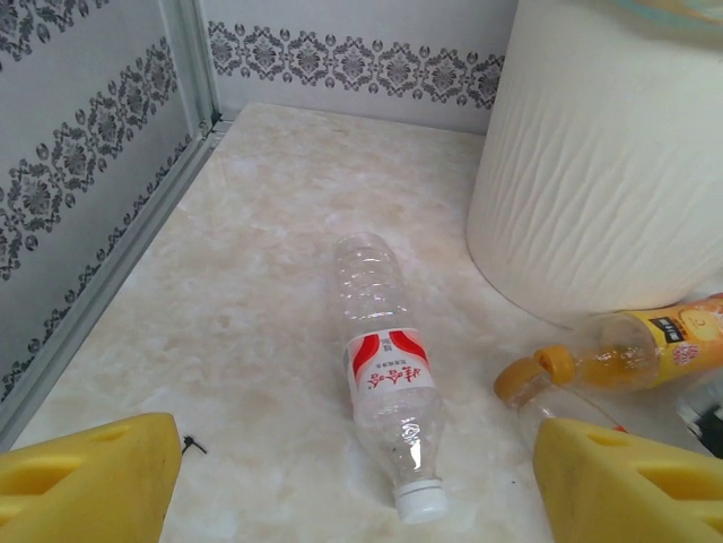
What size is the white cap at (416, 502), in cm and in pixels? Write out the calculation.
Real size: about 3.2 cm
Opposite edges: (396, 508), (446, 495)
Size in the image = sqrt((446 - 396)^2 + (508 - 495)^2) = 52 px
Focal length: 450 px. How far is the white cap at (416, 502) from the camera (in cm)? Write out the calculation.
Distance = focal length * real size / size in the image = 450 * 3.2 / 52 = 27.7 cm
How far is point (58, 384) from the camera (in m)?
0.353
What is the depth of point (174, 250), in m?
0.451
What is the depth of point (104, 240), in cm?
49.5
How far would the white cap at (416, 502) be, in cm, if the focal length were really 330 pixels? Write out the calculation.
Distance = focal length * real size / size in the image = 330 * 3.2 / 52 = 20.3 cm
